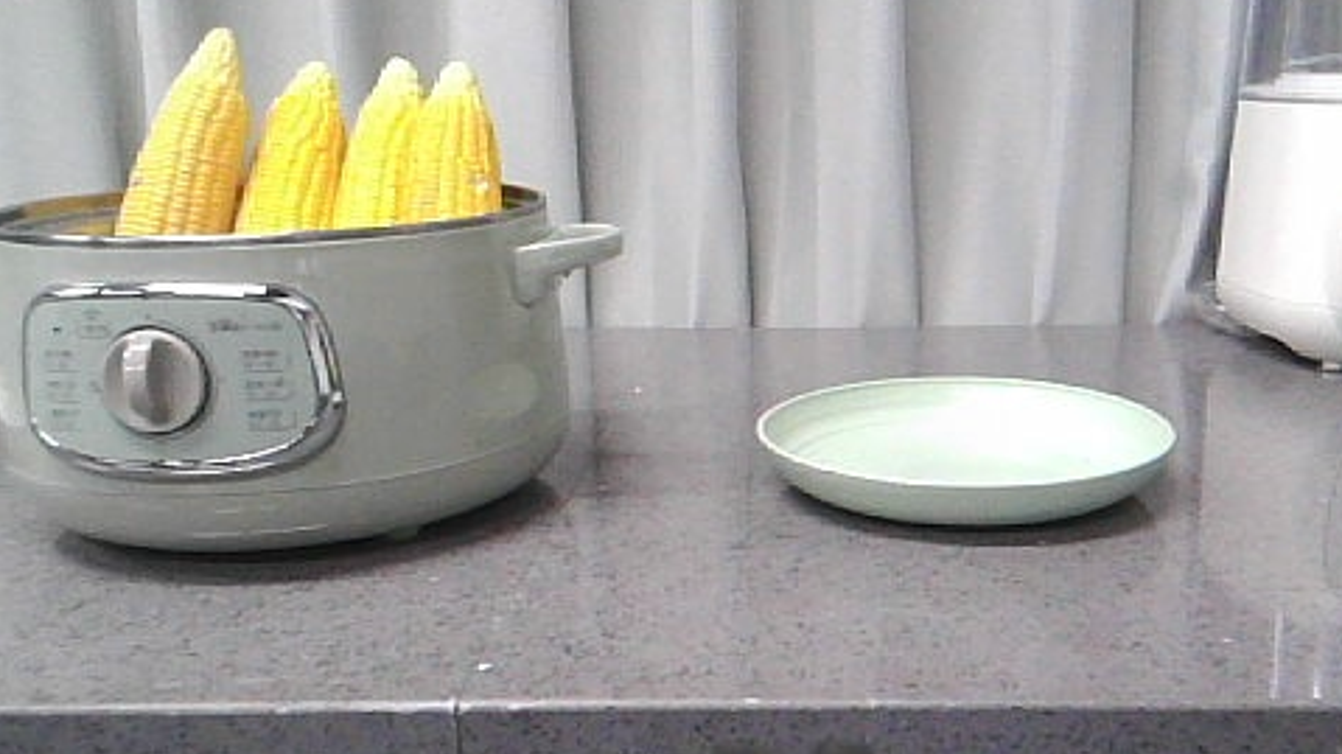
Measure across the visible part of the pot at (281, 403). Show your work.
Physical span ≈ 12.2 cm
Opposite edges: (278, 236), (285, 544)
Apparent span = √((285 − 278)² + (544 − 236)²) = 308 px
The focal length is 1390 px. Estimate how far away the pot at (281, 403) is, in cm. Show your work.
Distance = focal length × physical span ÷ apparent span = 1390 × 12.2 ÷ 308 = 55.1 cm
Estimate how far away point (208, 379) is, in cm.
52.4
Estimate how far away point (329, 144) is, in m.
0.700
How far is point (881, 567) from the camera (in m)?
0.571
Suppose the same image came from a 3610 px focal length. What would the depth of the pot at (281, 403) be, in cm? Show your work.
Distance = focal length × physical span ÷ apparent span = 3610 × 12.2 ÷ 308 = 143.0 cm
